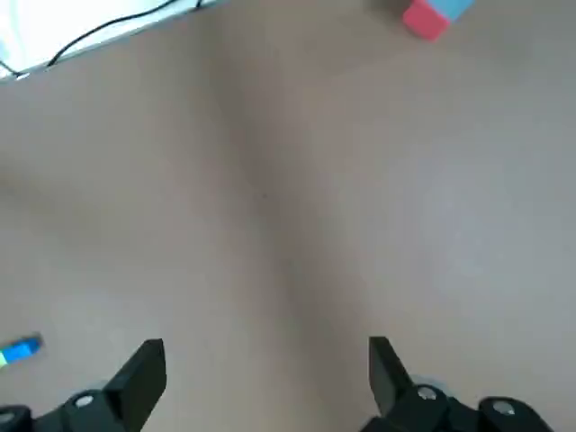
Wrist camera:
Please tell me the depth of pixel (551, 73) as seen from the camera. -> approx. 52cm
Please tell me the depth of pixel (337, 87) as seen from the camera. -> approx. 52cm
Please tell me the depth of pixel (220, 380) as seen from the camera. -> approx. 57cm
Please tell me the depth of pixel (448, 239) as seen from the camera. -> approx. 54cm
Please tell me the depth of pixel (316, 315) as seen from the camera. -> approx. 56cm
Please tell me the depth of pixel (182, 201) as seen from the camera. -> approx. 55cm
What's the camera's distance to pixel (398, 331)? -> approx. 55cm
